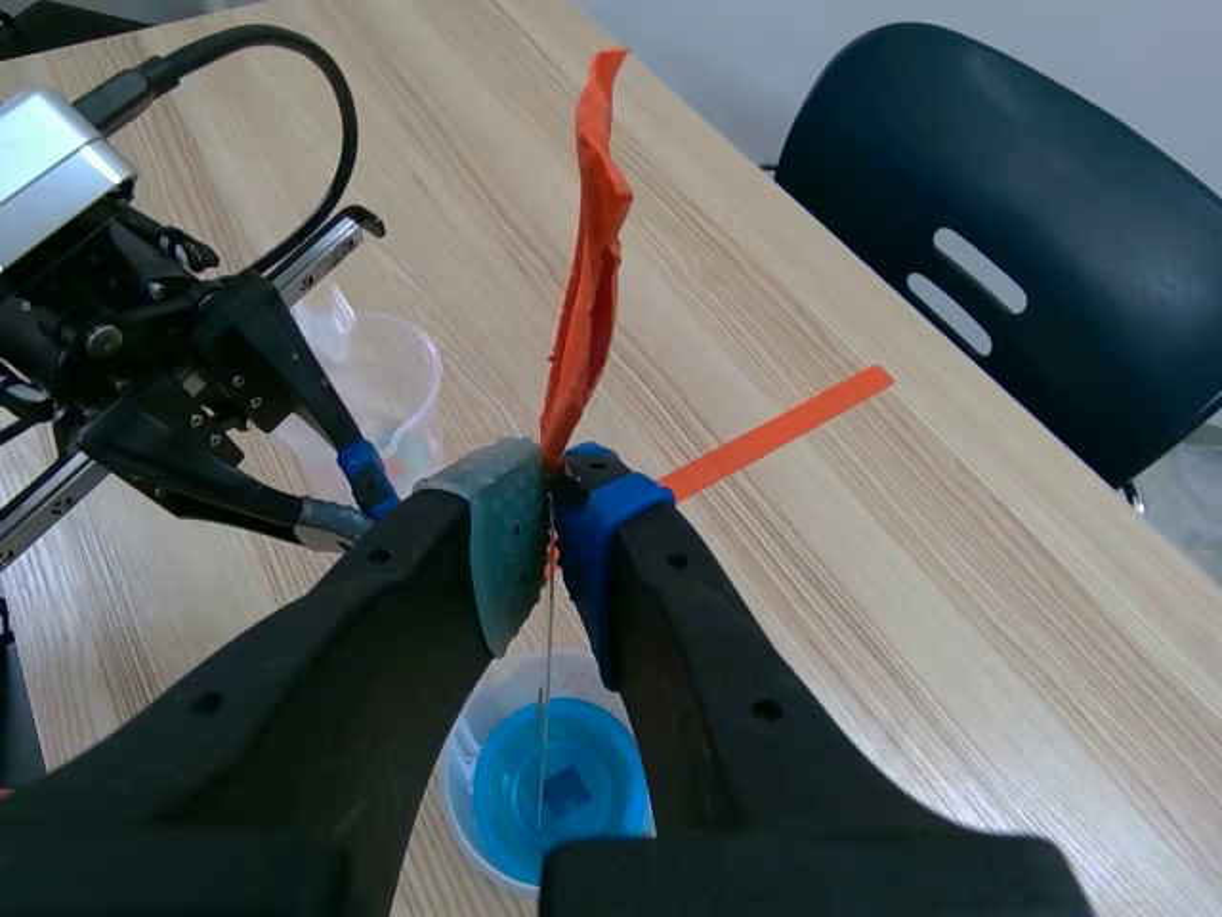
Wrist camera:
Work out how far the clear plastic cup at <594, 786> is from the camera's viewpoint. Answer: 361 mm
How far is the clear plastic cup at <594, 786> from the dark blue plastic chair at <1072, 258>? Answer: 533 mm
